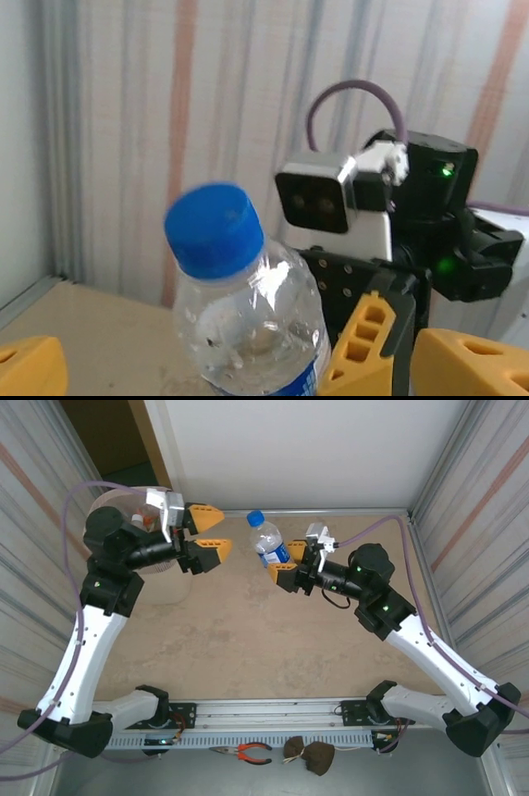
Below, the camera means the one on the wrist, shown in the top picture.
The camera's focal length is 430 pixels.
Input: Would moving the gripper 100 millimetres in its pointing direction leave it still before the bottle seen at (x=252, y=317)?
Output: no
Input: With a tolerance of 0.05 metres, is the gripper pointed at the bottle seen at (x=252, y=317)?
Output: yes
